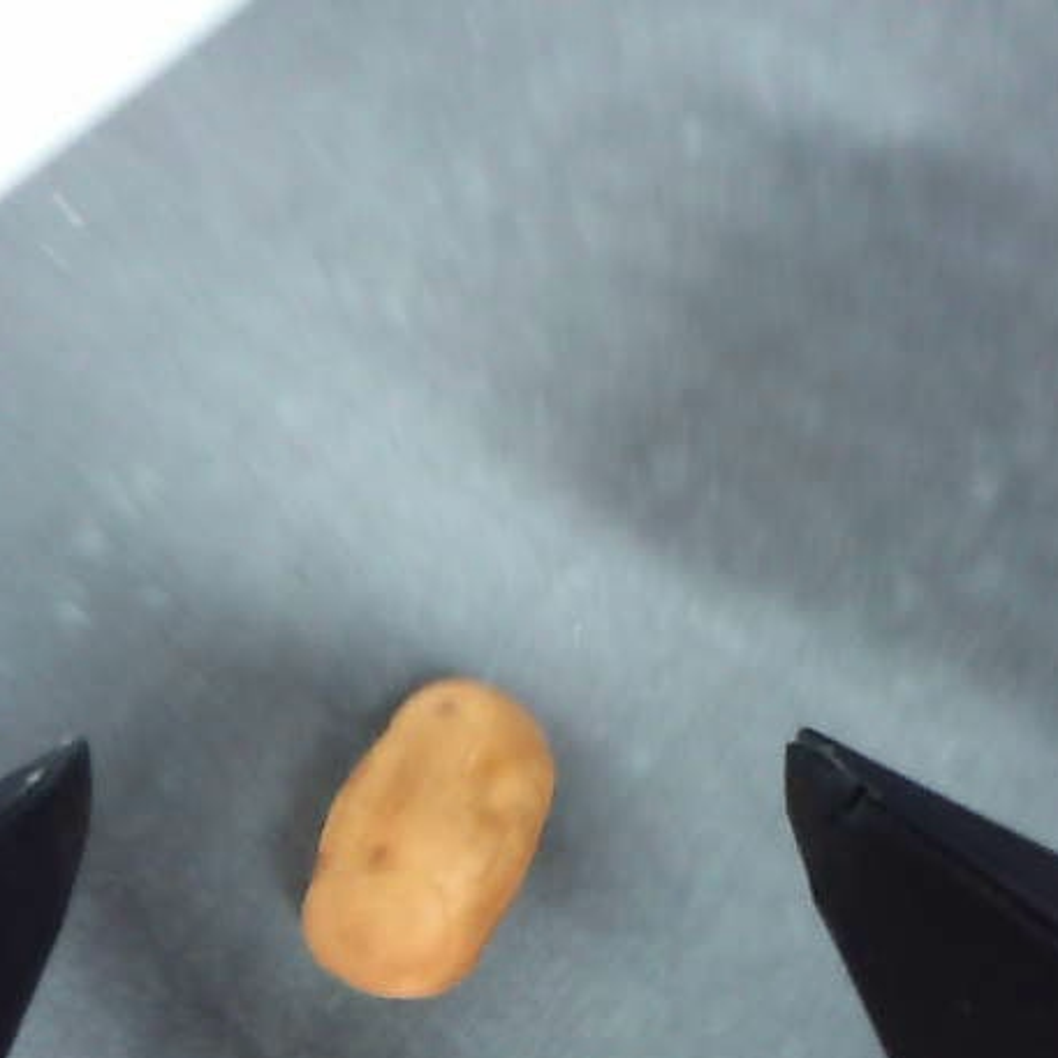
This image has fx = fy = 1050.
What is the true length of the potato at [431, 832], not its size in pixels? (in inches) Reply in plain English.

The real-world length of the potato at [431, 832] comes to approximately 3.7 in.

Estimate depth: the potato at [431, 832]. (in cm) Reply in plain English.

The distance between the lens and the potato at [431, 832] is 28.8 cm.

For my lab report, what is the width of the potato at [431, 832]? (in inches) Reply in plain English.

From the image, the width of the potato at [431, 832] is estimated at 2.3 in.

